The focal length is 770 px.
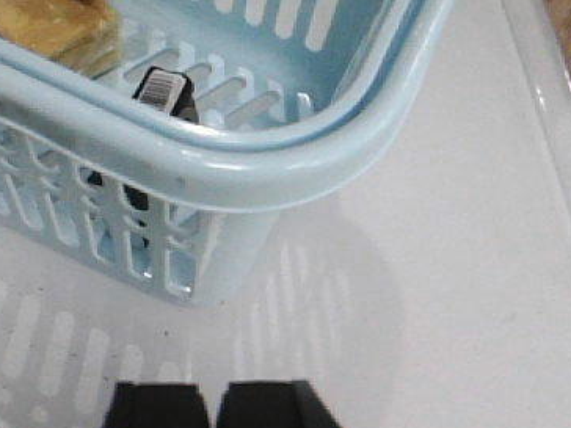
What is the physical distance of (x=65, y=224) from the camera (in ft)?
1.162

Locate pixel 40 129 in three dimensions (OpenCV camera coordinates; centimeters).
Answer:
(-7.2, -2.5, 22.1)

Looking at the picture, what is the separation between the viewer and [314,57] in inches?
17.55

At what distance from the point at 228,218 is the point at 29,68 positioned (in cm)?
9.2

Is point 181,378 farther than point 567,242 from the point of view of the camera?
No

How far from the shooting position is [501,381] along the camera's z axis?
1.303 ft

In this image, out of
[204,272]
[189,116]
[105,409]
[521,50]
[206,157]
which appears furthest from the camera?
[521,50]

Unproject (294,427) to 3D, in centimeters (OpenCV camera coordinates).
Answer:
(0.1, 2.8, 10.2)

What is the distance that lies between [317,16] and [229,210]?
24.0 centimetres

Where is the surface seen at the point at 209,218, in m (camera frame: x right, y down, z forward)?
(-0.027, 0.002, 0.277)

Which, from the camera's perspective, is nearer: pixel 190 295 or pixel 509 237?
pixel 190 295

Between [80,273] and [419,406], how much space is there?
7.08 inches

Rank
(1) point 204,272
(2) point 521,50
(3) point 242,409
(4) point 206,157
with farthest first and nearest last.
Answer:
1. (2) point 521,50
2. (1) point 204,272
3. (4) point 206,157
4. (3) point 242,409

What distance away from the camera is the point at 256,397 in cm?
11.0

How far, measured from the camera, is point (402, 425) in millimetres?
377

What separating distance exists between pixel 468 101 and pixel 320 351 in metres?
0.191

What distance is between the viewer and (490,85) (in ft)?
1.618

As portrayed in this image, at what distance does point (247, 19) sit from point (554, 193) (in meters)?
0.200

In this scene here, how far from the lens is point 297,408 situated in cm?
10.6

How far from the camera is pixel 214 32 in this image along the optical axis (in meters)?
0.459

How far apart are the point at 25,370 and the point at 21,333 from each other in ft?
0.063

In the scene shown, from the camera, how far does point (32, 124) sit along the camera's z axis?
220 mm
